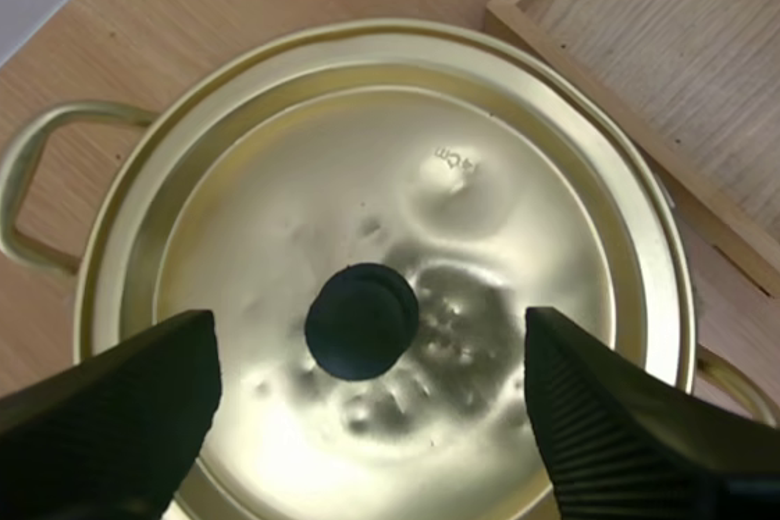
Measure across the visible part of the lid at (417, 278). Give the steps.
Real size ≈ 16.8 cm
Edges: (82, 278), (687, 278)
Size in pixels = 687 − 82 = 605 px
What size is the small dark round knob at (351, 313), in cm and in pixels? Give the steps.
Real size ≈ 2.4 cm
Edges: (321, 288), (400, 354)
Size in pixels = √((400 − 321)² + (354 − 288)²) = 103 px
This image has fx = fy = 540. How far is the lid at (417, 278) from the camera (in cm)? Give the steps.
Depth = focal length × real size / size in pixels = 540 × 16.8 / 605 = 15.0 cm
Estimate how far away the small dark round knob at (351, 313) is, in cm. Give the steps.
Depth = focal length × real size / size in pixels = 540 × 2.4 / 103 = 12.6 cm
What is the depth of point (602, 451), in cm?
7.6
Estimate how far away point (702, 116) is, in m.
0.214
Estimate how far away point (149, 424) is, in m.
0.089
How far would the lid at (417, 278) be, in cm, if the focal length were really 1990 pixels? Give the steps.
Depth = focal length × real size / size in pixels = 1990 × 16.8 / 605 = 55.3 cm
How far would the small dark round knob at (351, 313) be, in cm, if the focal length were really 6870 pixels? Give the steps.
Depth = focal length × real size / size in pixels = 6870 × 2.4 / 103 = 160.1 cm
